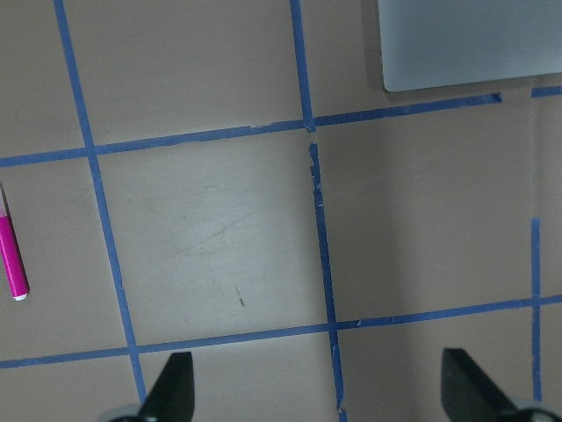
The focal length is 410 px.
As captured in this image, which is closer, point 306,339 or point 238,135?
point 238,135

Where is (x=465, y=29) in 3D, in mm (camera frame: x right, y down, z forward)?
(185, -186, 412)

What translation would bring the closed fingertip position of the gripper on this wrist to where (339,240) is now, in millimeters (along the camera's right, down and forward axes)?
(52, -26, 306)

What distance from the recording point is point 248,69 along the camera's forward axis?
1.406ft

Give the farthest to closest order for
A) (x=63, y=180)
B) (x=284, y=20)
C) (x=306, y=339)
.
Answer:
1. (x=306, y=339)
2. (x=63, y=180)
3. (x=284, y=20)

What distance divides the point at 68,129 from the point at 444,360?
1.439ft

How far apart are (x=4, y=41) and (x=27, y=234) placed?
0.207m

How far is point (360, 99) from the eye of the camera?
0.434m

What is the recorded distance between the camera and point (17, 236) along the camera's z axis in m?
0.464

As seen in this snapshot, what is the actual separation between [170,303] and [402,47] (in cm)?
38.2

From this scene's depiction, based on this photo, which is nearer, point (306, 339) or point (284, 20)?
point (284, 20)

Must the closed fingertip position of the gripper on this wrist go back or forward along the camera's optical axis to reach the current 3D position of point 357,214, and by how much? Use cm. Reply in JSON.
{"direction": "forward", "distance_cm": 29.9}

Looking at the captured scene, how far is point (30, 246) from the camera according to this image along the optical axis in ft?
1.530

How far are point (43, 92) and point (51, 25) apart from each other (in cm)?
6.9

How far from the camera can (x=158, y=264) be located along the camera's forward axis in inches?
18.56

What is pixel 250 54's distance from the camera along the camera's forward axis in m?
0.426

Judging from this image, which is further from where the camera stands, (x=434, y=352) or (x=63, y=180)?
(x=434, y=352)

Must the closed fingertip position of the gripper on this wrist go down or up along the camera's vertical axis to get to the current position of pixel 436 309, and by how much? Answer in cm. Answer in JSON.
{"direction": "down", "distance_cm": 5.8}

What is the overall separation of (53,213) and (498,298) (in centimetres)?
52.3

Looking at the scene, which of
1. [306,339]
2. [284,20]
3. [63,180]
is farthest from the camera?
[306,339]

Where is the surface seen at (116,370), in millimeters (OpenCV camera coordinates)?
(-205, 193, 499)

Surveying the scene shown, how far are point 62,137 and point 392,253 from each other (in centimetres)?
38.8

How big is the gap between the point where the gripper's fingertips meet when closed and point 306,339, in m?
0.344

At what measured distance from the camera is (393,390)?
0.504 metres

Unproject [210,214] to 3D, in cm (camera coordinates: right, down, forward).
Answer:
(-8.2, 0.2, 46.0)

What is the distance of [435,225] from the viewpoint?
462 mm

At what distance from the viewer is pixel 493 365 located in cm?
49.7
